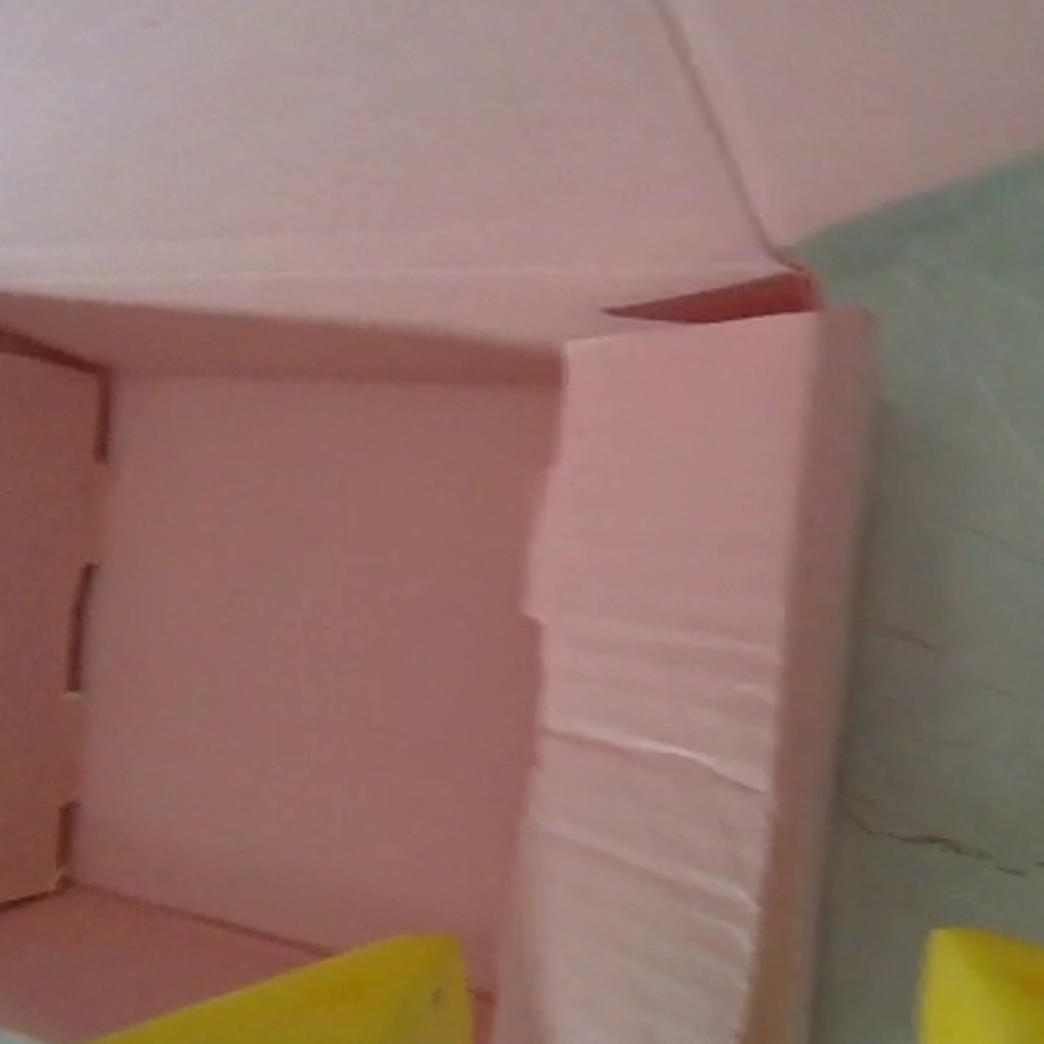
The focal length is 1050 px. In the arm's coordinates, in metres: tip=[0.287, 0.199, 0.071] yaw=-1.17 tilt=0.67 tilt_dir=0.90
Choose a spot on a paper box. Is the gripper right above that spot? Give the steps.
Paper box: pixel (353, 420)
Going straight down, the gripper lands at: (748, 948)
Offset right in the image ≈ -0.083 m
Offset up in the image ≈ 0.075 m
Image right, in the arm's axes = (cos(yaw), sin(yaw)) = (cos(-1.17), sin(-1.17)) = (0.390, -0.921)
Image up, in the arm's axes = (-sin(yaw), cos(yaw)) = (0.921, 0.390)
Move = offset right × image right + offset up × image up = -0.083 × (0.390, -0.921) + 0.075 × (0.921, 0.390) = (0.037, 0.106) m
Target = tip + move = (0.287, 0.199) + (0.037, 0.106) = (0.324, 0.305) m
Distance to move = √(0.037² + 0.106²) = 0.112 m
Lined up (within 0.02 m)? 0.112 ≥ 0.02, so no
